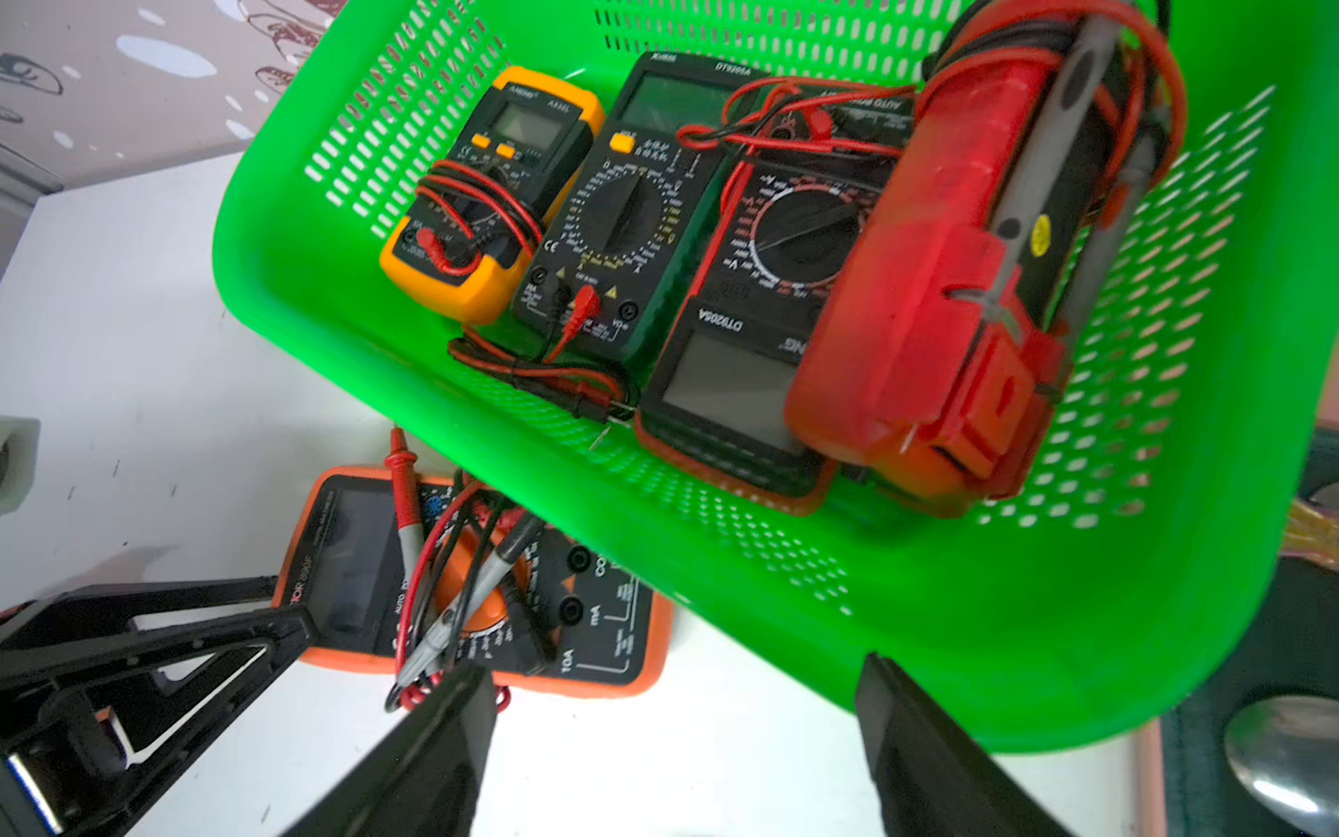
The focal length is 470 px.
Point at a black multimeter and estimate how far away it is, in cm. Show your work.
Position in the image: (625, 231)
Edge pixels: (572, 348), (716, 59)
Span in pixels = sqrt((716 - 572)^2 + (348 - 59)^2) = 323 px
Real span: about 16.8 cm
Depth = focal length * real span / span in pixels = 470 * 16.8 / 323 = 24.4 cm
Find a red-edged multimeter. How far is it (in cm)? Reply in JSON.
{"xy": [607, 620], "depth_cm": 18.4}
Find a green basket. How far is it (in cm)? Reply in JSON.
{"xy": [1062, 608], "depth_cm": 11.1}
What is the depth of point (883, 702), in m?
0.082
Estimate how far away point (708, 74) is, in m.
0.253
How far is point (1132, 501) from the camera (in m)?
0.116
